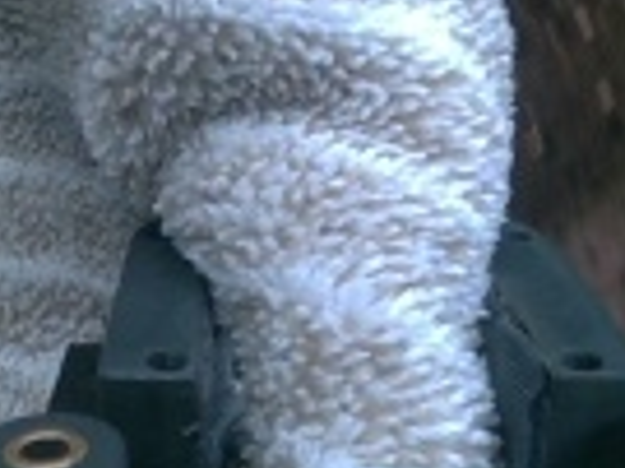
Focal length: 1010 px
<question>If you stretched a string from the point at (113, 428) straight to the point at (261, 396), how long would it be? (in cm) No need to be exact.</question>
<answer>Straight line: 2 cm.</answer>
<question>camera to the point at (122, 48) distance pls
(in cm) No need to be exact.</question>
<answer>Estimated at 10 cm.</answer>
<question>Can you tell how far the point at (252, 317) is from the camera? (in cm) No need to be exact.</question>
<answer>Roughly 9 cm from the viewpoint.</answer>
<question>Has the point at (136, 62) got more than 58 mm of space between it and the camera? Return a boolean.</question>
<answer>True</answer>
